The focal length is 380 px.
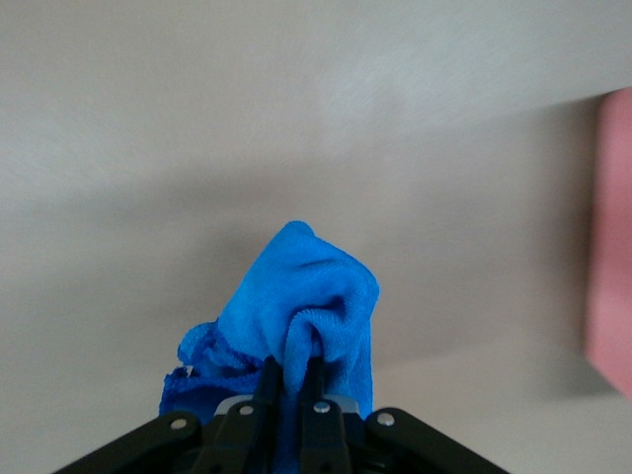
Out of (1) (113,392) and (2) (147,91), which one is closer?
(2) (147,91)

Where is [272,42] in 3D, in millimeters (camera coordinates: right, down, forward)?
(-30, -128, 249)

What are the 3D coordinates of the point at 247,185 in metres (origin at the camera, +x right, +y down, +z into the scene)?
(-0.051, -0.038, 0.274)

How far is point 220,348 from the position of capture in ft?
0.524

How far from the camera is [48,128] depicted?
0.857 feet

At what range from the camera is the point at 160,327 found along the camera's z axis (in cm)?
30.2

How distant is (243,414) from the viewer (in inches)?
4.48

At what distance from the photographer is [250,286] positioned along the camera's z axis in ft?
0.500

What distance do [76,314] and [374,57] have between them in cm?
29.4

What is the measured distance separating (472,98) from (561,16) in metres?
0.074

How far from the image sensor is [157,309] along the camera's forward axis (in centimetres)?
29.8

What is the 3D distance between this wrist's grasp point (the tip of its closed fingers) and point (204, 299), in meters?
0.154

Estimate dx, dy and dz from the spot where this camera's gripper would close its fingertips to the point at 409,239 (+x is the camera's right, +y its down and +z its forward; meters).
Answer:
(0.079, -0.059, 0.122)

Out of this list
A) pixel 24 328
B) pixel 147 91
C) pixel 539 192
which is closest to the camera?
pixel 147 91

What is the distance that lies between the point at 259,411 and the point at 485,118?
242mm

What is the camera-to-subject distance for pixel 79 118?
0.852 feet

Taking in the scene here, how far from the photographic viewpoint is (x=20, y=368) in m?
0.310

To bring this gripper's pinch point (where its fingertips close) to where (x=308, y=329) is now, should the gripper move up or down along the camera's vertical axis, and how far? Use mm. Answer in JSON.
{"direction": "up", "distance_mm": 28}

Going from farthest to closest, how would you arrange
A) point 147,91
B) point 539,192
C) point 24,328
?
point 24,328
point 539,192
point 147,91

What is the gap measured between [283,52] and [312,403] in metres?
0.219

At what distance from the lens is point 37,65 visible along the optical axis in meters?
0.250

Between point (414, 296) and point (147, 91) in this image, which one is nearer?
point (147, 91)

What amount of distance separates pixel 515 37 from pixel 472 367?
250 millimetres

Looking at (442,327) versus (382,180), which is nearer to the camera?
(382,180)

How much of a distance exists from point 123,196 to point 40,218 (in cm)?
6.5

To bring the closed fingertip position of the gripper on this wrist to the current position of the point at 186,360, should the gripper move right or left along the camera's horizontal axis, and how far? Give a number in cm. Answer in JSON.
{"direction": "left", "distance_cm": 4.7}

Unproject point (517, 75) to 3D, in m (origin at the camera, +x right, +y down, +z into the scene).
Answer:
(0.135, -0.111, 0.257)
